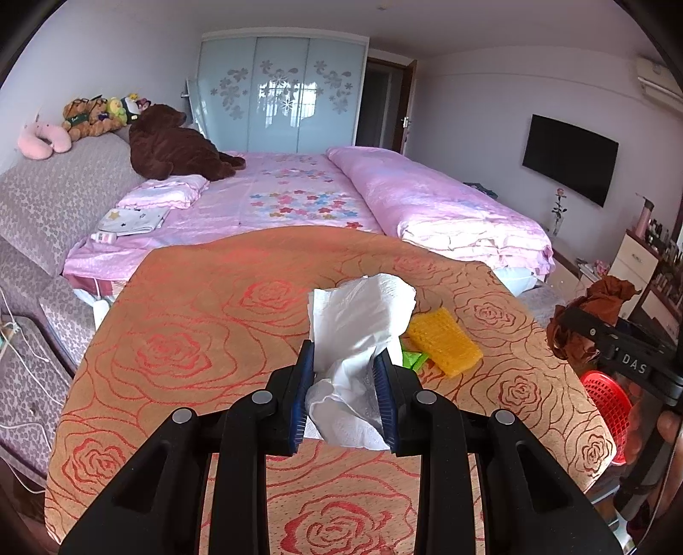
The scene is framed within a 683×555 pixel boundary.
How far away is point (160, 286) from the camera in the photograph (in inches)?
10.98

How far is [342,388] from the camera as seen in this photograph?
103mm

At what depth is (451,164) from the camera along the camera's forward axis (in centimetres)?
288.1

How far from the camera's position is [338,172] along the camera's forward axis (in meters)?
1.534

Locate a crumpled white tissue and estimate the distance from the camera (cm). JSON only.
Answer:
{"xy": [358, 324], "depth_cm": 12.0}

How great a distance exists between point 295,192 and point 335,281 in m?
0.880

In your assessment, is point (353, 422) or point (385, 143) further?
point (385, 143)

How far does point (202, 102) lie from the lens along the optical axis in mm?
2488

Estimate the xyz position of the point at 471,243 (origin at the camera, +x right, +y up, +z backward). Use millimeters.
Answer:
(418, 134, -771)

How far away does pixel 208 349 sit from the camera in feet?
0.735

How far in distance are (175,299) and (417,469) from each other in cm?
30.2

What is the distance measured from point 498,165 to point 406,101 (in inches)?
75.60

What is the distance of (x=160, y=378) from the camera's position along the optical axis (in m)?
0.184

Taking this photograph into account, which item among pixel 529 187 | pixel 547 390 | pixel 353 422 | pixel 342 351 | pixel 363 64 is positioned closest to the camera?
pixel 353 422

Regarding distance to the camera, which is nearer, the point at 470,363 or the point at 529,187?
the point at 470,363

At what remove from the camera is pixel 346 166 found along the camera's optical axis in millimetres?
1419

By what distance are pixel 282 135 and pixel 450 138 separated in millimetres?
2213

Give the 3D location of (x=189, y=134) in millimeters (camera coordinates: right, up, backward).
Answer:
(-849, 839, -1119)
